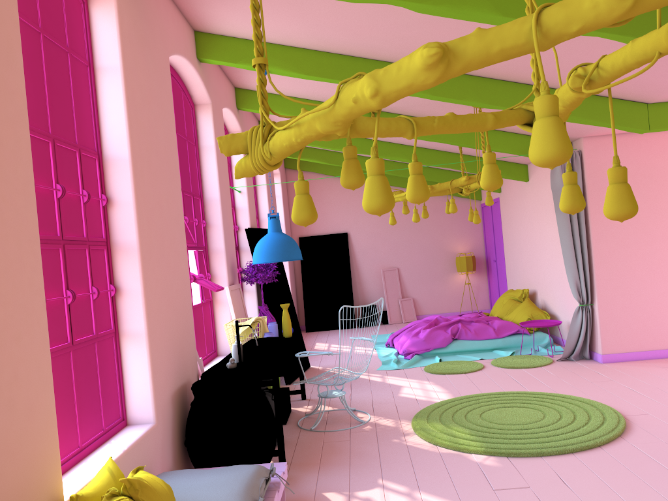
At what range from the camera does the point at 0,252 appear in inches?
91.3

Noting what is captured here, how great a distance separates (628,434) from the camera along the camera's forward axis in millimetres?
4821

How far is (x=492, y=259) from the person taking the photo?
13.0 meters

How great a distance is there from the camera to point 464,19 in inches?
155

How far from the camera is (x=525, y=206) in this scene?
10.1m

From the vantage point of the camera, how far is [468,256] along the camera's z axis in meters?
13.0

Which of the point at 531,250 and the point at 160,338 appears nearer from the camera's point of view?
the point at 160,338

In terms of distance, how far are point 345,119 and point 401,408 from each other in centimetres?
492

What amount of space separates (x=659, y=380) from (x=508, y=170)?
448cm

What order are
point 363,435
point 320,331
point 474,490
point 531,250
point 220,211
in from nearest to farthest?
point 474,490, point 363,435, point 220,211, point 531,250, point 320,331

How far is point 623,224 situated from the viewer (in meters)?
7.45

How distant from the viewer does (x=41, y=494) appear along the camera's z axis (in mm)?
2452

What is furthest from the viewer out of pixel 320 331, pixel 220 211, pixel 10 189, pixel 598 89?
pixel 320 331

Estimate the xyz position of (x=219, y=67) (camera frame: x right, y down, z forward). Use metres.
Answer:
(-1.39, -2.30, 7.03)

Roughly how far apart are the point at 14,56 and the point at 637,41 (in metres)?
2.46

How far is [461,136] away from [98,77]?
5190 millimetres

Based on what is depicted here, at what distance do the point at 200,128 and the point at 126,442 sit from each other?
392 cm

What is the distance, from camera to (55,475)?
2.58 meters

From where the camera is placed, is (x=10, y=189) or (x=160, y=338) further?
(x=160, y=338)

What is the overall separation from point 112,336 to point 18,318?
144cm

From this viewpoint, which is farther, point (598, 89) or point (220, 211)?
point (220, 211)

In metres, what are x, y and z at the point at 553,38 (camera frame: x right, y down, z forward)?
(0.54, -0.54, 1.41)

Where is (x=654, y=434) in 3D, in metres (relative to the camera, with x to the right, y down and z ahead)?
(2.65, 1.46, 4.78)
